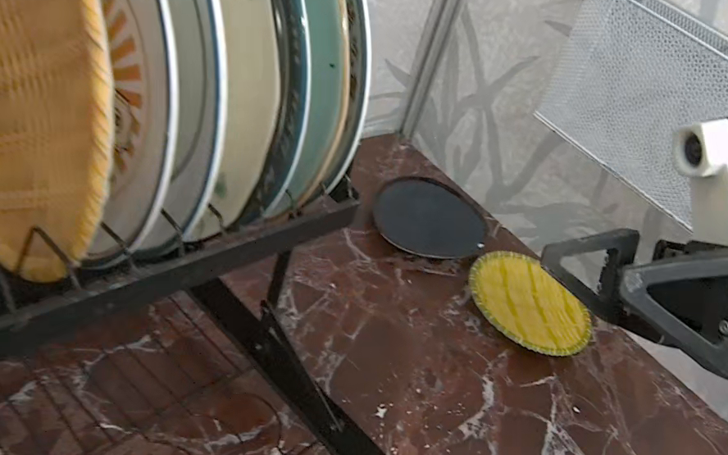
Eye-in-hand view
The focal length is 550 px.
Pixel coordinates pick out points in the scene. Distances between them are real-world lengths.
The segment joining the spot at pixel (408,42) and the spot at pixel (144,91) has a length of 73 cm.
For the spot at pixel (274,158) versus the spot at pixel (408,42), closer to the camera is the spot at pixel (274,158).
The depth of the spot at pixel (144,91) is 27 cm.
